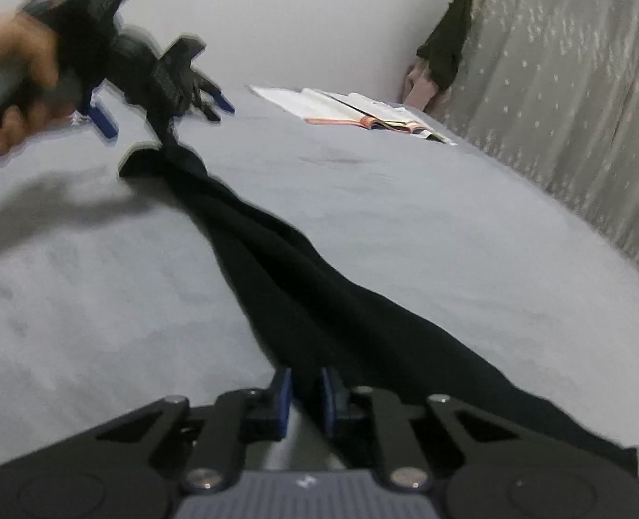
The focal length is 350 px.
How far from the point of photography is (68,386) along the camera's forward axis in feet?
0.40

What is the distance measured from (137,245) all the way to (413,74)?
2.34 metres

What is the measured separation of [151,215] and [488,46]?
248.0 cm

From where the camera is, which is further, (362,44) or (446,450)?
(362,44)

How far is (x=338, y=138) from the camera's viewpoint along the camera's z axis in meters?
0.64

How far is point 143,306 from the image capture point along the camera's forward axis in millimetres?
176

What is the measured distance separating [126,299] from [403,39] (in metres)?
2.33

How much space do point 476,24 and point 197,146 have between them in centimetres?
241.0

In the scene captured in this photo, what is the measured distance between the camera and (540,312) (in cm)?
31.1

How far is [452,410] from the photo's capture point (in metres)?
0.08

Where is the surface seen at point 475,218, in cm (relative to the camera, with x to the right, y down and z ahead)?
(23.4, -6.6, 48.3)

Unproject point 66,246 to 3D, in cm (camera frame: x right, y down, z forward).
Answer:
(-17.5, -1.3, 19.6)

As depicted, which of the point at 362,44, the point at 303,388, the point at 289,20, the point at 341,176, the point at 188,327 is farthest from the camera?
the point at 362,44

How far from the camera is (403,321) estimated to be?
8.38 inches

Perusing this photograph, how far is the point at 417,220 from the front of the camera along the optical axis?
396mm

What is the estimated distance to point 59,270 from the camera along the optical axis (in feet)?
0.58

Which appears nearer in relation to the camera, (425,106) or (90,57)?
(90,57)

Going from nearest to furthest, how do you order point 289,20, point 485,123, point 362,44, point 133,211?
point 133,211, point 289,20, point 362,44, point 485,123

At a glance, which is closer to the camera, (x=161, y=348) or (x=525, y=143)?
(x=161, y=348)

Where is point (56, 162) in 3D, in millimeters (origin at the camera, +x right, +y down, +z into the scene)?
(-294, -119, 299)

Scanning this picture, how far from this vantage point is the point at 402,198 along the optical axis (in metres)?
0.45

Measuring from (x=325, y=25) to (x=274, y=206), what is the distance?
1.70 metres

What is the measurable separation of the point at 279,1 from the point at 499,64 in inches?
57.38
